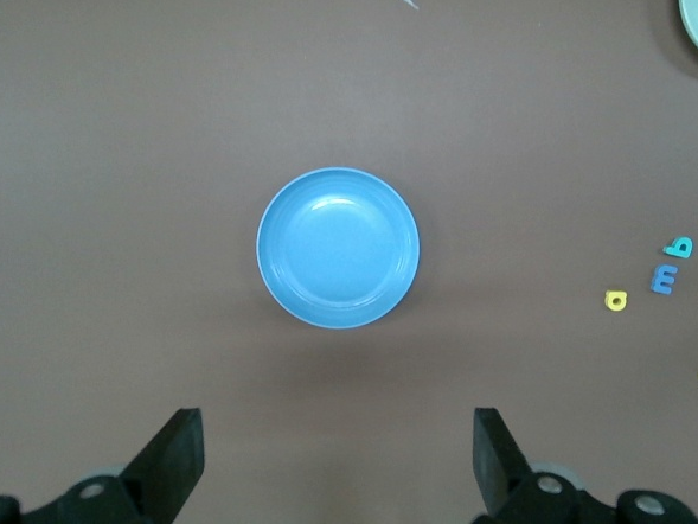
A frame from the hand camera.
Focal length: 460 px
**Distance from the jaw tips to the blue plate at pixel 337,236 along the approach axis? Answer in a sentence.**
For the fingertips to be even with the blue plate at pixel 337,236, the arm must advance 415mm.

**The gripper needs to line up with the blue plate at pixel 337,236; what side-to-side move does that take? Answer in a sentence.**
Measured left/right from the fingertips, the blue plate at pixel 337,236 sits 30mm left.

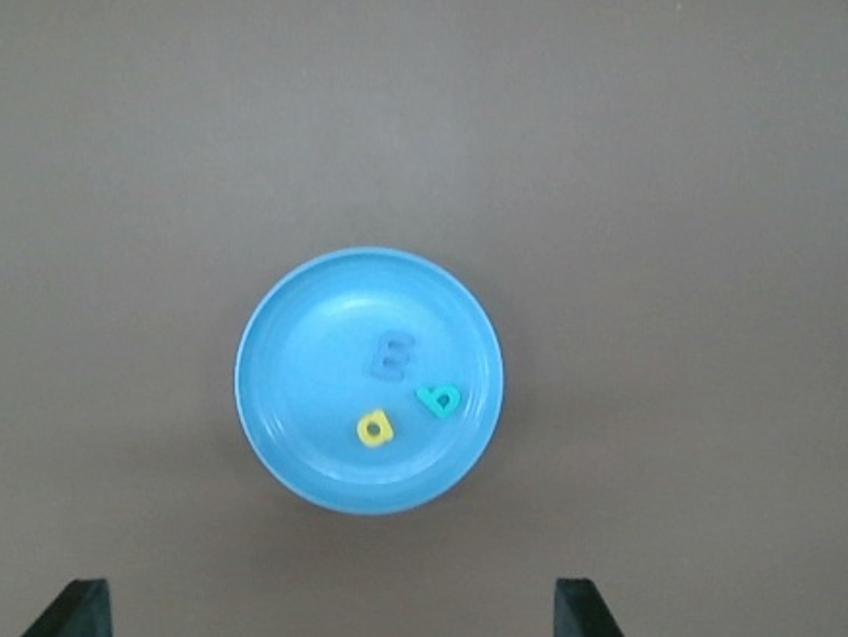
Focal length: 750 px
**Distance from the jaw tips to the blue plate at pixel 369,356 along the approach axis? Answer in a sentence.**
For the fingertips to be even with the blue plate at pixel 369,356, the arm must advance 408mm.

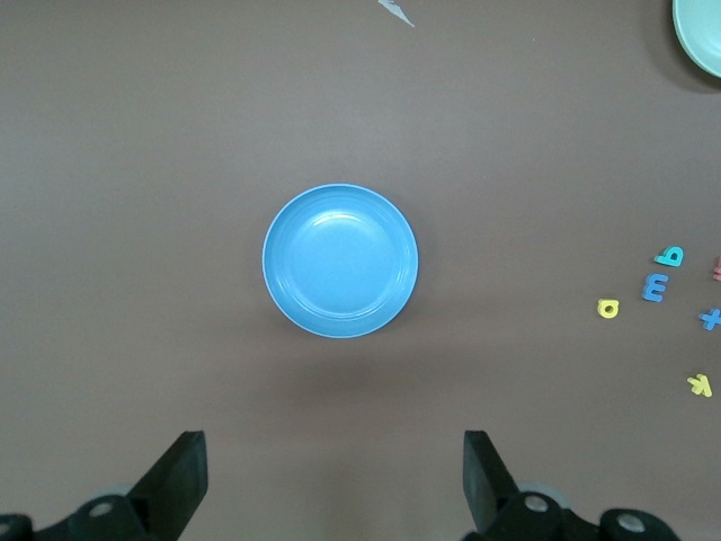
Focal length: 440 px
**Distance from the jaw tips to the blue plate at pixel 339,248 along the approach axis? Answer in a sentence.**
For the fingertips to be even with the blue plate at pixel 339,248, the arm must advance 413mm.

